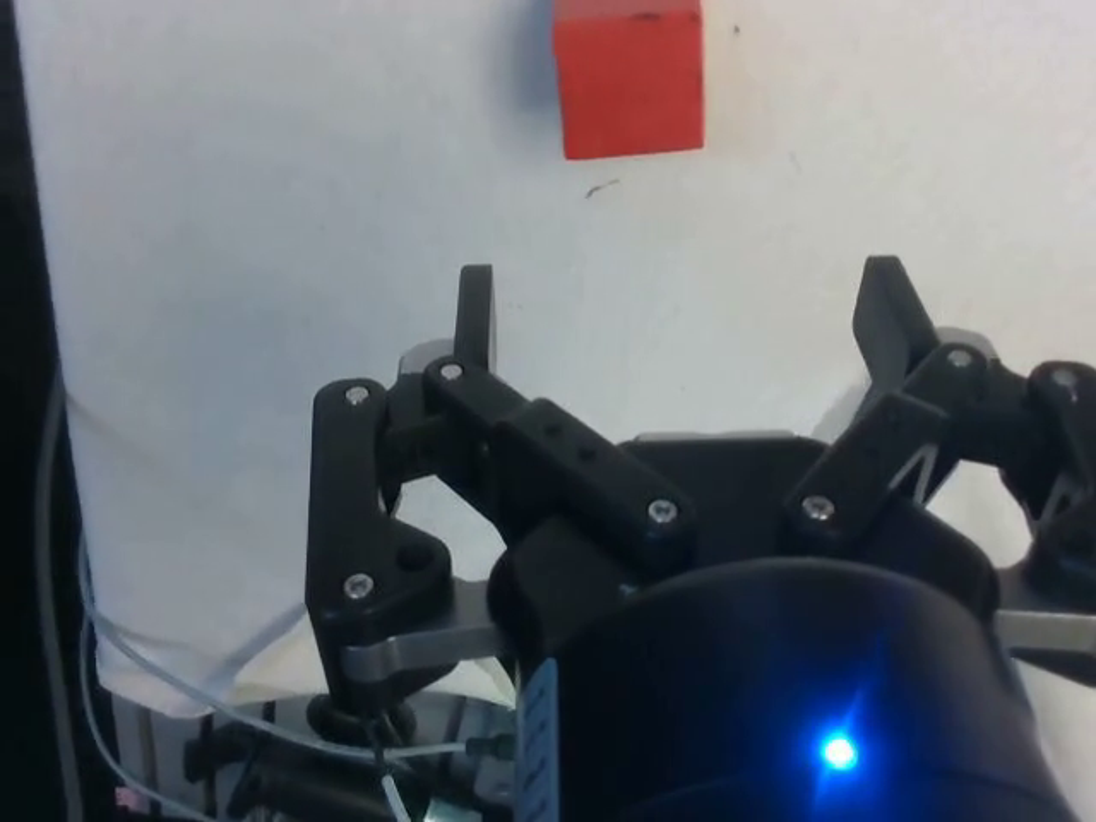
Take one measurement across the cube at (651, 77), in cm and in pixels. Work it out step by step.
Real span ≈ 4.8 cm
Edges: (559, 80), (703, 76)
Apparent span = √((703 − 559)² + (80 − 76)²) = 144 px
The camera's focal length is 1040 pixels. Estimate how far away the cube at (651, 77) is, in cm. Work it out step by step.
Distance = focal length × real span ÷ apparent span = 1040 × 4.8 ÷ 144 = 34.7 cm
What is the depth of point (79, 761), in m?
0.76
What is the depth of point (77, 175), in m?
0.44
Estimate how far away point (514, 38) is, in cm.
39.3
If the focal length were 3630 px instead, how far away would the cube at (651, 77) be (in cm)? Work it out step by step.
Distance = focal length × real span ÷ apparent span = 3630 × 4.8 ÷ 144 = 121.0 cm
